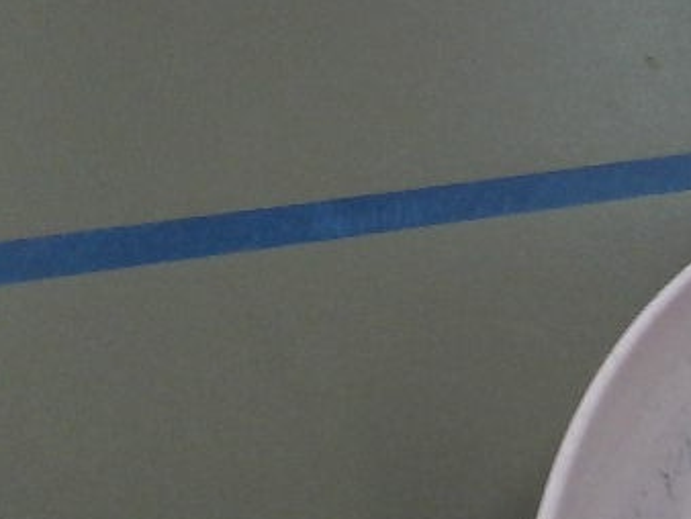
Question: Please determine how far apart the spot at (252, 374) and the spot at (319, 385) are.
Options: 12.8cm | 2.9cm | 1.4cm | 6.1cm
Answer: 1.4cm

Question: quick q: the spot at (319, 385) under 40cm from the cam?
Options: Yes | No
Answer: Yes

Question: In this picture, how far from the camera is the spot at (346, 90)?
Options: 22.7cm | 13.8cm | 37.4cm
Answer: 22.7cm

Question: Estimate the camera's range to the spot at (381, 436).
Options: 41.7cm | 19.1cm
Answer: 19.1cm

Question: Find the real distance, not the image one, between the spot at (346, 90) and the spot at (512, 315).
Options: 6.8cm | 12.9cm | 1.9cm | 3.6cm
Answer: 6.8cm

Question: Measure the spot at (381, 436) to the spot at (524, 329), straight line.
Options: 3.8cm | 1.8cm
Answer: 3.8cm

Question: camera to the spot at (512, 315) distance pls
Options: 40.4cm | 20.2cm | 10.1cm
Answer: 20.2cm

